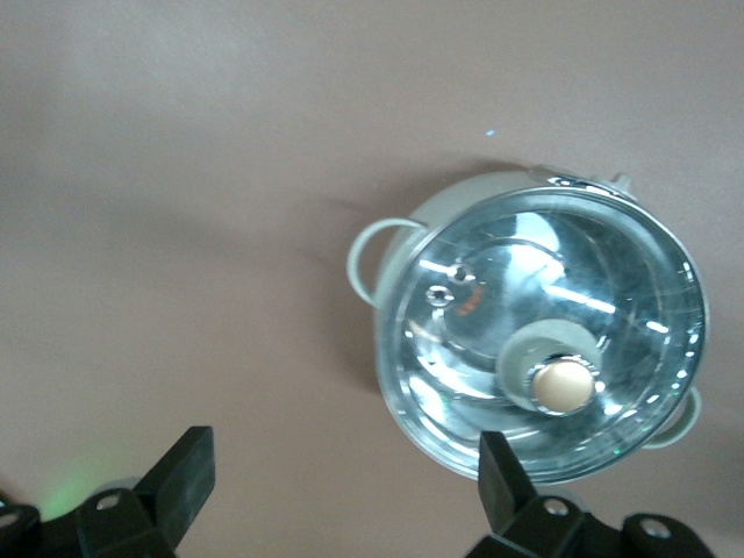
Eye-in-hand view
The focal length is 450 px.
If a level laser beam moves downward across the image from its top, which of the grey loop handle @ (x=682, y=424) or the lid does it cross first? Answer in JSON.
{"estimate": "the lid"}

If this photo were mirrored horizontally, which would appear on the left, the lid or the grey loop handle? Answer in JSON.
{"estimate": "the grey loop handle"}

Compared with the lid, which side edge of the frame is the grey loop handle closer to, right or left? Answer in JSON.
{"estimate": "right"}

